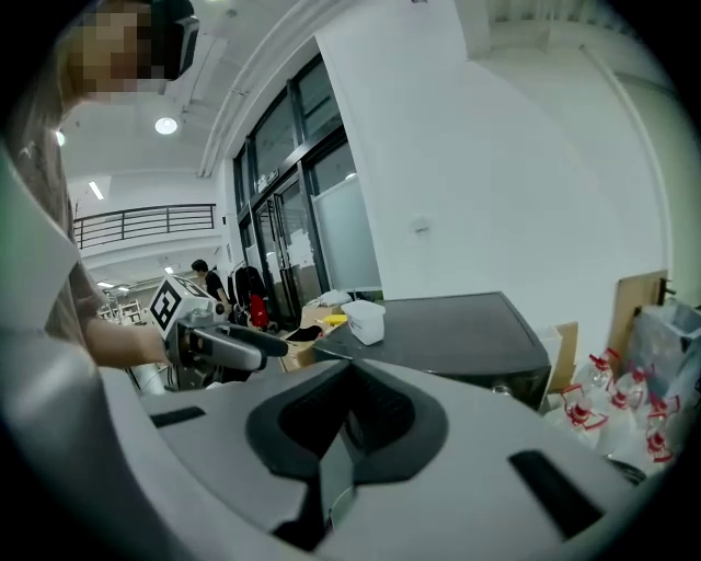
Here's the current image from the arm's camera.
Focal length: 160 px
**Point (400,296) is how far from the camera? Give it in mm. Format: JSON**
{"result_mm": 1207}

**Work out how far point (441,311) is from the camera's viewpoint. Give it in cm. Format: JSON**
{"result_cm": 54.7}

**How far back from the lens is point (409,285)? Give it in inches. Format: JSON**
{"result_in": 45.3}

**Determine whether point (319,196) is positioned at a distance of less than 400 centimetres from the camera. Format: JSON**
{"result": true}

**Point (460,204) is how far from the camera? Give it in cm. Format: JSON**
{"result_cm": 82.5}

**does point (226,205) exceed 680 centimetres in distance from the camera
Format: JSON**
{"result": false}

